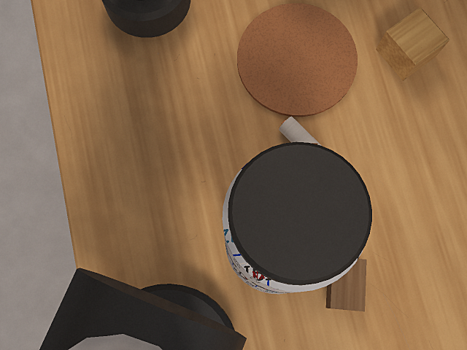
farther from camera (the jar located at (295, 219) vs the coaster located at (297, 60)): the coaster
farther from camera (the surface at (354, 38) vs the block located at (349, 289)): the surface at (354, 38)
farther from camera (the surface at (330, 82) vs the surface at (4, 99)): the surface at (4, 99)
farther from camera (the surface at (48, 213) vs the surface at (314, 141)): the surface at (48, 213)
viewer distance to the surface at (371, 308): 398 millimeters
